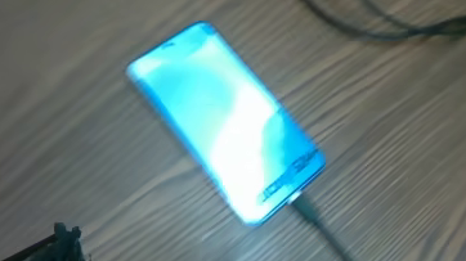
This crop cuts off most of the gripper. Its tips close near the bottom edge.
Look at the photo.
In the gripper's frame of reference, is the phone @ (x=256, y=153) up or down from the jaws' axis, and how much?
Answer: down by 9.6 cm
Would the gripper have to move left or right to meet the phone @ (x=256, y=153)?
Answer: left
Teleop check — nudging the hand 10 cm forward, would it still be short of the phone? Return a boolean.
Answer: true
